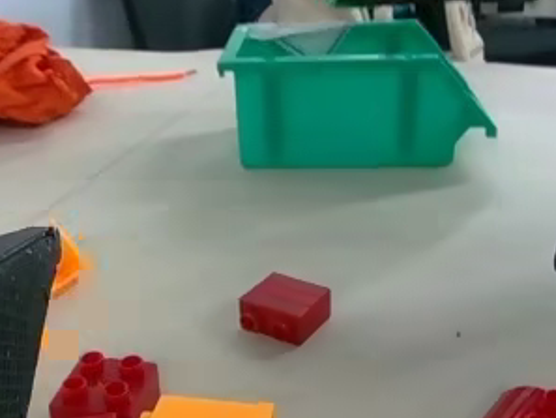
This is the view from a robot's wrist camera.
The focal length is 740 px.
Which is at less depth: point [102, 415] or point [117, 175]?

point [102, 415]

does point [390, 283] sit closer to the lens than point [223, 409] does

no

Between point [102, 415] and point [259, 156], how far is it? Answer in inches.

12.2 in

i need the depth for point [259, 156]
Answer in inches.

20.8 in

For this image, determine the depth of point [199, 379]. Answer in inches.

12.2 in

Tell me if point [450, 77] is nearer to the camera than 40 in.

yes

Taking depth into account, what's the distance between point [117, 175] and point [223, 409]? Answer in inches.

13.0 in

